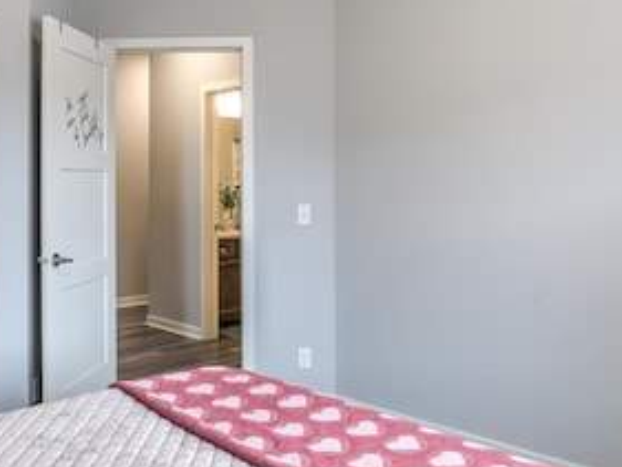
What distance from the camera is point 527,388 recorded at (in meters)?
3.08

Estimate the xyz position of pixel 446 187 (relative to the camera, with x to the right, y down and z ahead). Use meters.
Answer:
(0.65, -0.23, 3.29)

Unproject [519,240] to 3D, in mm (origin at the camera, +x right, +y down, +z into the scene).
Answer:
(911, 21, 3039)

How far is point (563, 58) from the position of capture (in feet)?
9.34

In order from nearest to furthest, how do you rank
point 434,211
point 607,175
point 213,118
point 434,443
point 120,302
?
point 434,443 → point 607,175 → point 434,211 → point 213,118 → point 120,302

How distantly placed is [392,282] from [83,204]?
161 cm

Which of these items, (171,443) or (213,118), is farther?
(213,118)

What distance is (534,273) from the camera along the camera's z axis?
3.00 metres

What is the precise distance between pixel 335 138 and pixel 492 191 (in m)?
1.01

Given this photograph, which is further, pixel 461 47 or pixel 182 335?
pixel 182 335

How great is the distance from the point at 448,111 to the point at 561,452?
158 centimetres

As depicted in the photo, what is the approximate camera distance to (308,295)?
3.81m

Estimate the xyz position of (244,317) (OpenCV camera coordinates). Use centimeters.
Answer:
(-37, 45, 379)

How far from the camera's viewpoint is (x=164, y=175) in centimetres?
595

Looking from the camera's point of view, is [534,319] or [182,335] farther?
[182,335]

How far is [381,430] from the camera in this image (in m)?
1.72

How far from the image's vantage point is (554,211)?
292 centimetres

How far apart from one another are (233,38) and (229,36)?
1.1 inches

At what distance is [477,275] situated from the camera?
3.21 metres

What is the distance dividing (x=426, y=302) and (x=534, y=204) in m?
0.75

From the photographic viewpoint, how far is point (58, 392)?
3102 mm

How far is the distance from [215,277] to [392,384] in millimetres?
2381

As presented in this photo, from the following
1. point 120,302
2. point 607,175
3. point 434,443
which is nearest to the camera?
point 434,443
